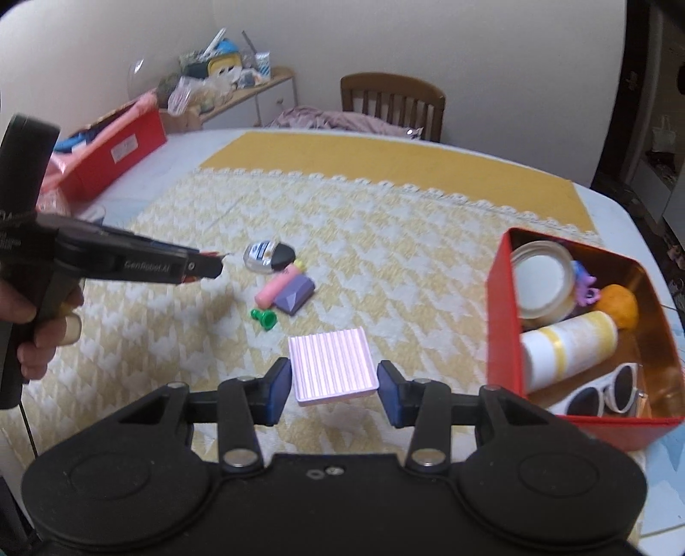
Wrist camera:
In three-dimensional space, how far apart are the point at (587,379) and the point at (334,406)? Use a full sentence. -> Going straight from the point at (587,379) to the point at (334,406) covers 225 millimeters.
Is the point at (236,193) nearer to the camera than the point at (492,107), or the other way round? Use a full sentence. -> Comparing how far the point at (492,107) and the point at (236,193) are from the camera, the nearer is the point at (236,193).
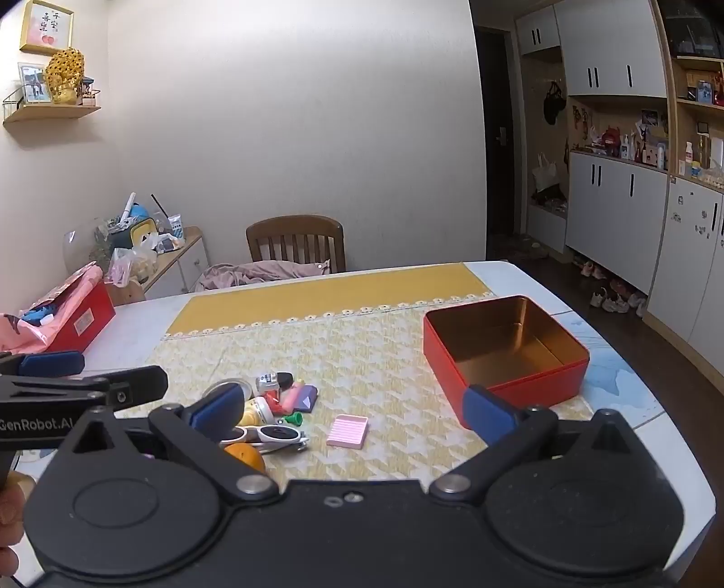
In three-dimensional space, how far apart are the point at (226,184) and the point at (128,388)? Use a full sentence. -> Going straight from the point at (226,184) to the point at (128,388) covers 1331 millimeters.
Is the point at (573,207) nearer to the camera than the point at (436,201), or the other way round? Use a full sentence. -> Comparing how far the point at (436,201) and the point at (573,207) are from the camera, the nearer is the point at (436,201).
